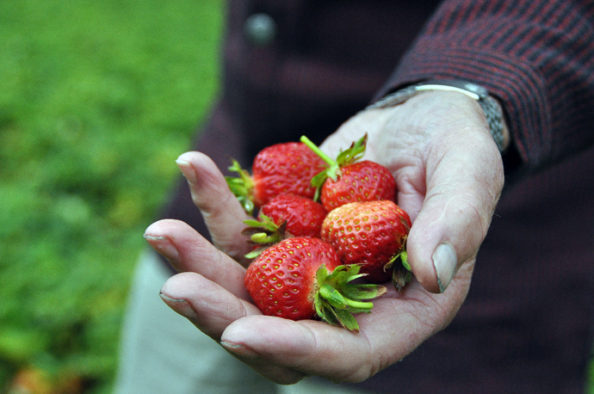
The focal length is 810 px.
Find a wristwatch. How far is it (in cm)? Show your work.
Pixel: (460, 88)
Edges: (367, 107), (503, 115)
Apparent size = sqrt((503 - 367)^2 + (115 - 107)^2) = 136 px
Physical size ≈ 5.4 cm
Distance = focal length * physical size / apparent size = 810 * 5.4 / 136 = 32.2 cm
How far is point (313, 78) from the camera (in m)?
0.417
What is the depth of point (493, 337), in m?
0.400
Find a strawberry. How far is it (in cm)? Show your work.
Pixel: (307, 284)
Edges: (247, 268), (381, 294)
Apparent size = sqrt((381 - 247)^2 + (294 - 268)^2) = 136 px
Physical size ≈ 4.9 cm
Distance = focal length * physical size / apparent size = 810 * 4.9 / 136 = 29.2 cm
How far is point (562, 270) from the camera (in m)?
0.403
